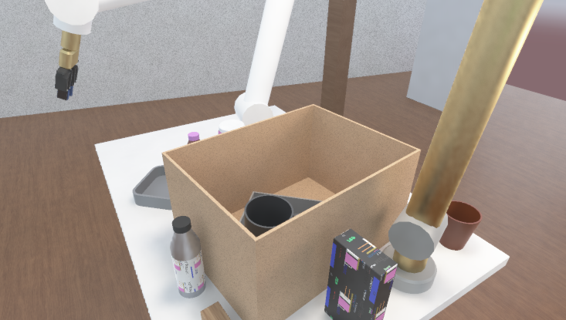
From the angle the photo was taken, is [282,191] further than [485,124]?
Yes

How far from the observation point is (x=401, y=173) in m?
0.670

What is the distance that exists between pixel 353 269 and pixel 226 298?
25.4 cm

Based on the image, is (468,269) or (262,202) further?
(468,269)

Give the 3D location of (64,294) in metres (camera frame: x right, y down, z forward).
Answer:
(-1.067, 0.660, 1.685)

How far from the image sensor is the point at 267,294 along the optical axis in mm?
532

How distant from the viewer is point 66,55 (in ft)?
2.725

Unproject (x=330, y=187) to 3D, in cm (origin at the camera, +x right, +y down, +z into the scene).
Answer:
(12.7, 7.4, 92.2)

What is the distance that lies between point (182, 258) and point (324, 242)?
0.240 metres

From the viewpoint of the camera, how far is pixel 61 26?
30.97 inches

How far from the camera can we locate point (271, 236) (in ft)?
1.565

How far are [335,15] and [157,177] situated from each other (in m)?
1.700

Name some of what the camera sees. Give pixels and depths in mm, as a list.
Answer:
- bottle (187,258): 585 mm
- box (358,286): 516 mm
- cup (459,229): 715 mm

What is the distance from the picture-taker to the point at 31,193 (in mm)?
2376

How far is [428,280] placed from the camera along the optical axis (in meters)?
0.643

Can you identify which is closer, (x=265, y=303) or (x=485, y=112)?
(x=485, y=112)

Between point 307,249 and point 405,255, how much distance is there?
0.640 feet

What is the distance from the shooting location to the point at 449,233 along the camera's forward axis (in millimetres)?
735
